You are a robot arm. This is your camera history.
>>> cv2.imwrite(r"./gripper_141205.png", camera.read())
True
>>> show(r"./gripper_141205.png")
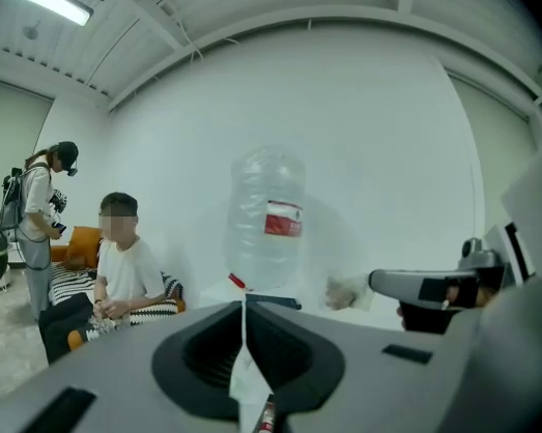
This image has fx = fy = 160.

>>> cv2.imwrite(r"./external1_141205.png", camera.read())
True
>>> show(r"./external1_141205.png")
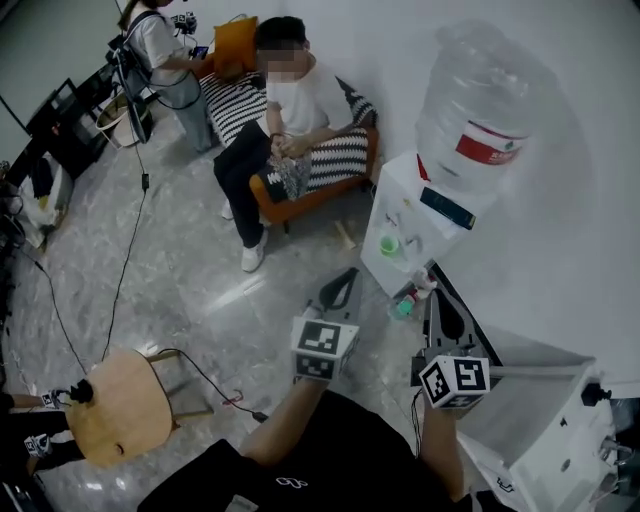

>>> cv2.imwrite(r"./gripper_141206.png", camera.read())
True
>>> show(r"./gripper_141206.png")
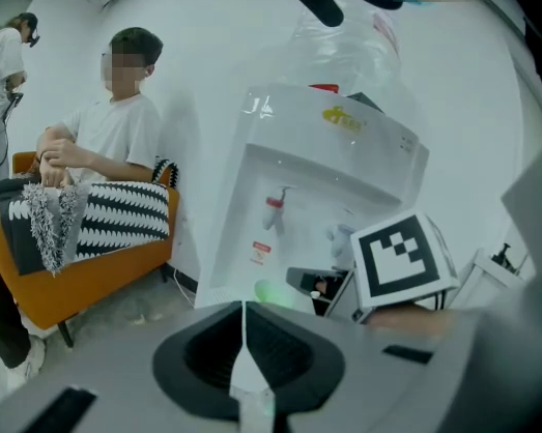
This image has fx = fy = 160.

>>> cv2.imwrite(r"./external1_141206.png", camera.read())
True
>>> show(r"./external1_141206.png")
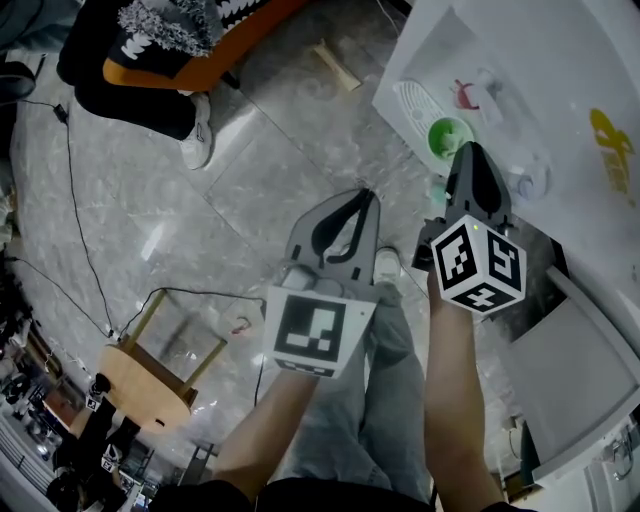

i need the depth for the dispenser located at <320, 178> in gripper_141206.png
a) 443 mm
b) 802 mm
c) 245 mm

c

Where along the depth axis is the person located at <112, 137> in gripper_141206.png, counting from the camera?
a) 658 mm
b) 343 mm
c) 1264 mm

b

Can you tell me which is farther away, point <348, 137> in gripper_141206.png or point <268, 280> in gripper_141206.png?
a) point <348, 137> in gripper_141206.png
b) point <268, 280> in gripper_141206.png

b

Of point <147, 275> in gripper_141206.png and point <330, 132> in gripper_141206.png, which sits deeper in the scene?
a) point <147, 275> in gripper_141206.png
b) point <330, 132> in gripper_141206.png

a

